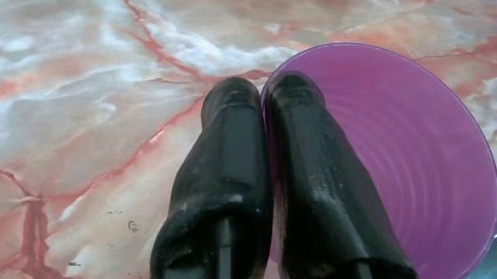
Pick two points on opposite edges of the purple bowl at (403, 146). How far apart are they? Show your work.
Actual size ≈ 8.4 cm
Opposite edges: (330, 43), (481, 255)
Size in pixels = √((481 − 330)² + (255 − 43)²) = 260 px
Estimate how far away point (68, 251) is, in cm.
17.4
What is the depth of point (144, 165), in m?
0.217
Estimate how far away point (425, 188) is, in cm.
13.4
